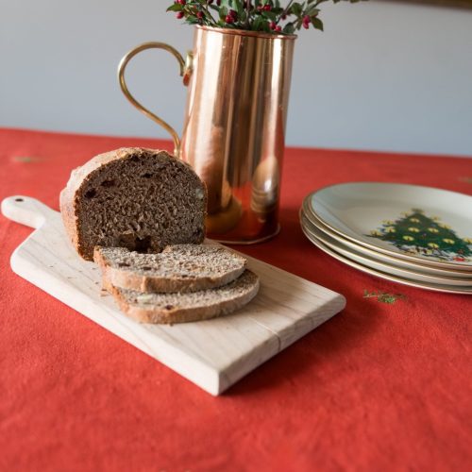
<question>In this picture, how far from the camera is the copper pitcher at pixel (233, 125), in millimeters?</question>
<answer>815 millimeters</answer>
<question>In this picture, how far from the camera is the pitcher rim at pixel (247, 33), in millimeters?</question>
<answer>781 millimeters</answer>
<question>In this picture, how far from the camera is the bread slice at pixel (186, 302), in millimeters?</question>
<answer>700 millimeters</answer>
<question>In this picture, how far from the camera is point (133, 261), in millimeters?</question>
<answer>748 millimeters</answer>
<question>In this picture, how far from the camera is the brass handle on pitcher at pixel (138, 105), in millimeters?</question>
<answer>843 millimeters</answer>
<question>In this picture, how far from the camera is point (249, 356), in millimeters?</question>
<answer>658 millimeters</answer>
